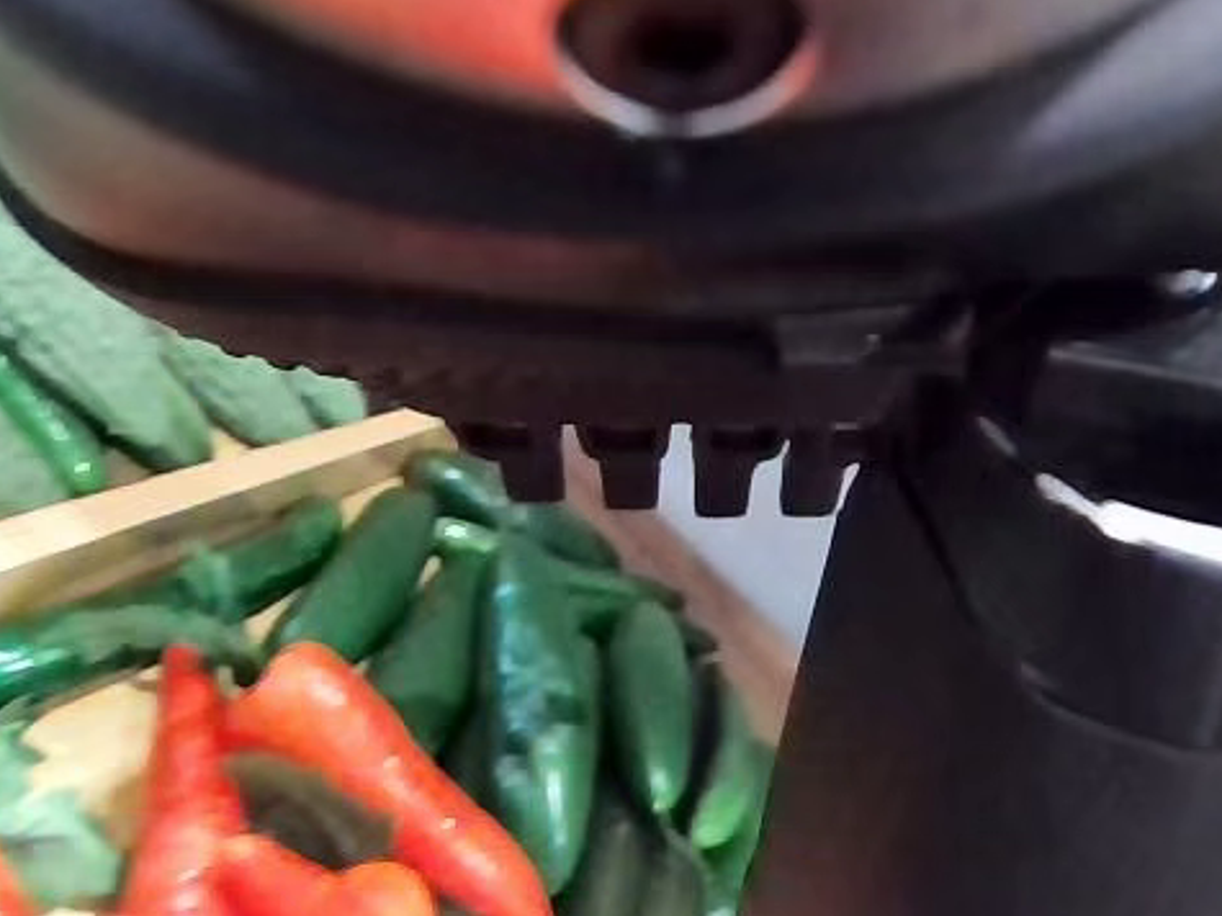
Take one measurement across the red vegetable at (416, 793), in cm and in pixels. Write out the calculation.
Physical size ≈ 11.9 cm
Endpoints: (259, 681), (542, 884)
Size in pixels = √((542 − 259)² + (884 − 681)²) = 348 px
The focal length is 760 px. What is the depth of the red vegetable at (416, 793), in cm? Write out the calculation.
Depth = focal length × physical size / size in pixels = 760 × 11.9 / 348 = 26.0 cm
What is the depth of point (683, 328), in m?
0.054
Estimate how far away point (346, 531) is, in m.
0.333
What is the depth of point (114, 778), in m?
0.226
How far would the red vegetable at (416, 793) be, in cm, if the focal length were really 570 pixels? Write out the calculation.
Depth = focal length × physical size / size in pixels = 570 × 11.9 / 348 = 19.5 cm
